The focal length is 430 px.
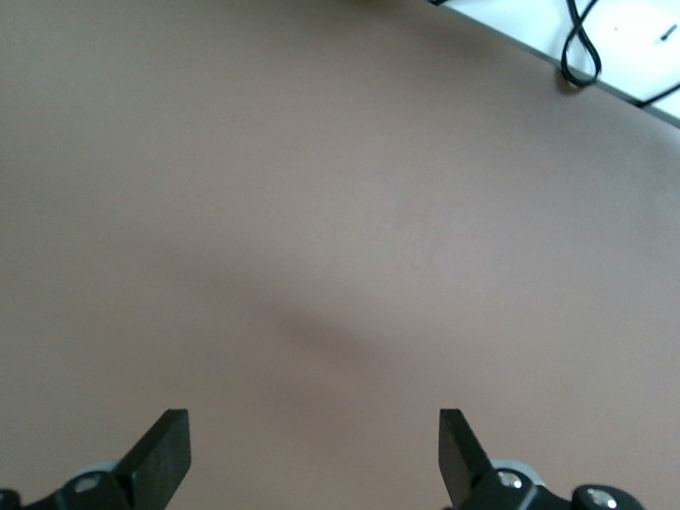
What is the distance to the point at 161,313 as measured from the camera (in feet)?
1.401

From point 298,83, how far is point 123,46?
0.613 feet

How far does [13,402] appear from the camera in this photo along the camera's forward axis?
433 millimetres

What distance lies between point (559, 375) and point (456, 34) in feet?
1.147

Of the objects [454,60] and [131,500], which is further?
[454,60]

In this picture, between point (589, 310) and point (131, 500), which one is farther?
point (589, 310)

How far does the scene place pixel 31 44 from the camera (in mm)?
440

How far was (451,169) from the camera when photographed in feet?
1.362

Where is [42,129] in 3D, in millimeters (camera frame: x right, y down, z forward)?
(-308, -130, 438)

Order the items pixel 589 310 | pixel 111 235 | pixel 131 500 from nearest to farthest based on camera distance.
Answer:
pixel 131 500
pixel 589 310
pixel 111 235

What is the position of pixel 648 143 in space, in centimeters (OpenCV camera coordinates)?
(29.9, -10.8, 40.7)

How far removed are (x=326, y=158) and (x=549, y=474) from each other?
37.6 centimetres

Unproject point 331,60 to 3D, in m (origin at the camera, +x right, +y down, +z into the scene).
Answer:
(-0.009, -0.194, 0.424)

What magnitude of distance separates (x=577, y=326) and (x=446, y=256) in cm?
14.3

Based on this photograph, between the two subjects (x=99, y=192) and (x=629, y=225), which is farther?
(x=99, y=192)

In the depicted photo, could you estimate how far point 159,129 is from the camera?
0.431 m

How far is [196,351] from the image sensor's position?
424 mm

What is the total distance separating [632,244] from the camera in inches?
15.92

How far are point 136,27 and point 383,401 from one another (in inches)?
17.87

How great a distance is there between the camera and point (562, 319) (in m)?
0.406

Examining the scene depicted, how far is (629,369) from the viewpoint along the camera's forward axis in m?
0.402

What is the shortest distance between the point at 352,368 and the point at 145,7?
42.4cm

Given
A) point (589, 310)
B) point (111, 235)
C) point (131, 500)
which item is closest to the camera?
point (131, 500)
